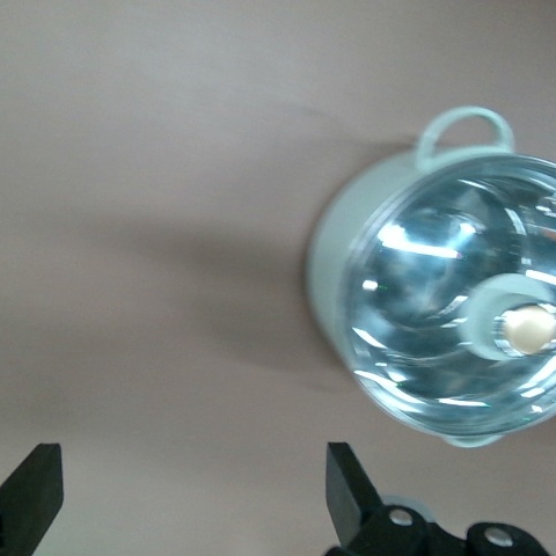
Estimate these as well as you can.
How far off are the gripper fingertips from the tan knob near (533, 327)? Measure in m. Round it. Digits only.
0.27
Does the end effector need a leftward or rightward shift to align with the lid near (466, 236)?
right
Report the depth value at the lid near (466, 236). Measure in m. Round it. Digits only.
0.40
